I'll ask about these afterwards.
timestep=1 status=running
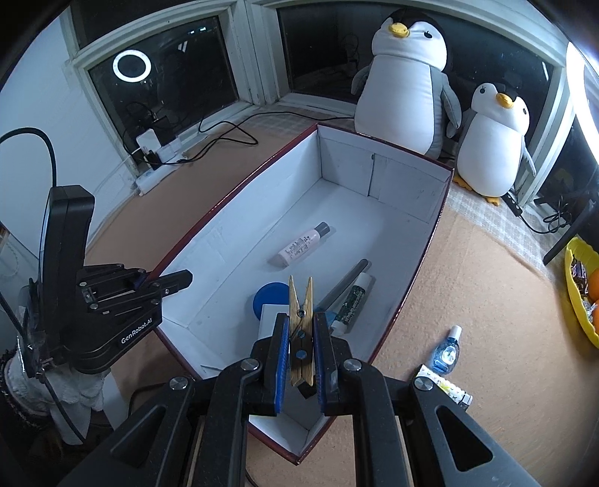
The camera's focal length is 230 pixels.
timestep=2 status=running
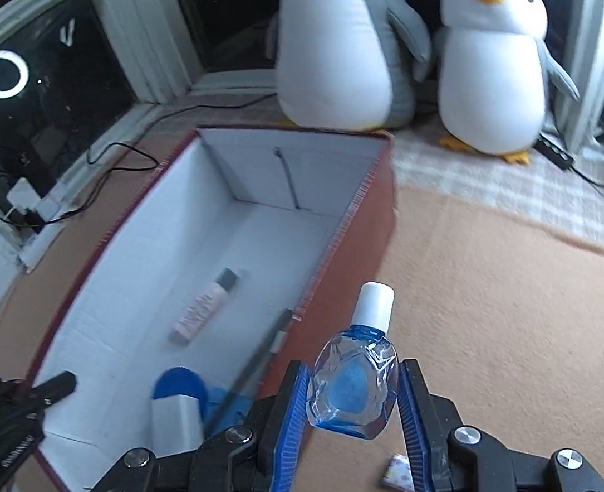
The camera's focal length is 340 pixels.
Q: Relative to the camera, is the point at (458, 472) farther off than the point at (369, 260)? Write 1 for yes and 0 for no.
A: 0
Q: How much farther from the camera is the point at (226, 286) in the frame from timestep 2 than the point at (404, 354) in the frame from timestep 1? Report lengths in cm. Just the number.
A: 8.3
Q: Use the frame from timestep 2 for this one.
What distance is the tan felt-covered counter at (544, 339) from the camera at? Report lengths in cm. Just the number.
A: 20.8
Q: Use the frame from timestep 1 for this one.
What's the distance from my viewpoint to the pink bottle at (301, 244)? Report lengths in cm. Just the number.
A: 27.4
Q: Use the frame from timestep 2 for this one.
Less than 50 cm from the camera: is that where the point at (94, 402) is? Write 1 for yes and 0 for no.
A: 1
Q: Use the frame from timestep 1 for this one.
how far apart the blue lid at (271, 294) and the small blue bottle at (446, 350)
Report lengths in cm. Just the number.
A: 20.2
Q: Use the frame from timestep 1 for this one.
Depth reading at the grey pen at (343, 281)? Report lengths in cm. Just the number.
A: 26.2
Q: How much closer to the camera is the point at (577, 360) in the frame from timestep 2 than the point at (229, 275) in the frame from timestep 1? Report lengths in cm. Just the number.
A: 9.3
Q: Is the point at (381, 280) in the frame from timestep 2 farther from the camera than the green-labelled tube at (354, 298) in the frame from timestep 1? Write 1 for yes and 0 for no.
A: 1
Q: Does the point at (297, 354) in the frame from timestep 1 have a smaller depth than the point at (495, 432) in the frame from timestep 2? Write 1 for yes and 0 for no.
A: 1
